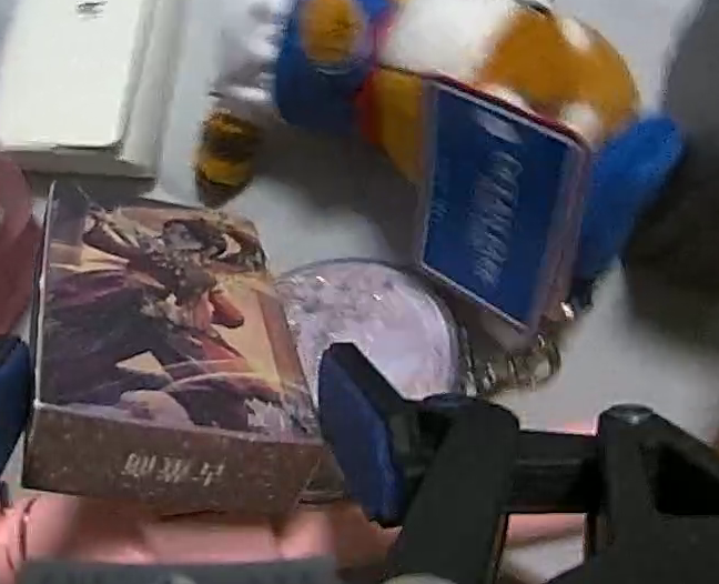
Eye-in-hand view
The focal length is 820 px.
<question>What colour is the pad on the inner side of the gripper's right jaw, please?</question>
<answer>Dark blue</answer>
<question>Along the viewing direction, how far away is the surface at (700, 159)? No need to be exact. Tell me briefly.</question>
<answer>The surface at (700, 159) sits about 0.17 m away.</answer>
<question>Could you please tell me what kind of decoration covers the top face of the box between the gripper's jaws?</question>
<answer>A fantasy-style illustration</answer>
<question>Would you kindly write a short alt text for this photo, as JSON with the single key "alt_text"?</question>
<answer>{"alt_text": "A robot gripper positioned around a small illustrated box on a cluttered surface, with a plush toy and other items nearby."}</answer>
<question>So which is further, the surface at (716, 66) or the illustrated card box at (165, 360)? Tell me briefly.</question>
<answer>the surface at (716, 66)</answer>
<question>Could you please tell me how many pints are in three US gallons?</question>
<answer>24 pints</answer>
